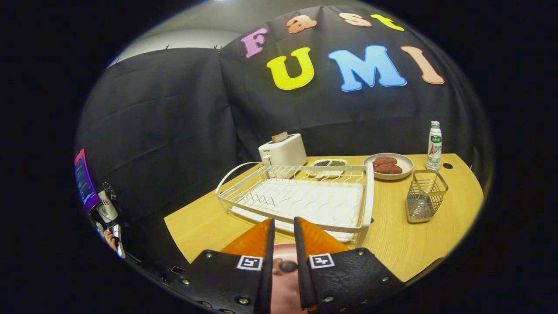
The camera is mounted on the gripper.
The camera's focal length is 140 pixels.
**Question:** Tell me the distance between the camera and the white toaster at pixel column 283, row 151. In centimetres, please.
**Answer:** 52.8 centimetres

**Question:** Tell me the distance between the camera and the light wooden tabletop at pixel column 392, row 235. In centimetres, please.
**Answer:** 18.8 centimetres

**Question:** Tell me the distance between the camera and point column 247, row 229. In centimetres, please.
**Answer:** 32.3 centimetres

**Question:** Tell me the distance between the camera and point column 247, row 119. In centimetres, please.
**Answer:** 94.0 centimetres

**Question:** Tell me the distance between the camera and point column 239, row 62. In centimetres, please.
**Answer:** 76.1 centimetres

**Question:** Tell me the distance between the camera and point column 275, row 125. In centimetres, please.
**Answer:** 86.7 centimetres

**Question:** Has point column 184, row 224 got more than 20 centimetres of space between it and the camera?
**Answer:** Yep

**Question:** how far away is the light wooden tabletop at pixel column 392, row 235 from the white toaster at pixel column 283, row 151
In centimetres, please.
**Answer:** 46.2 centimetres

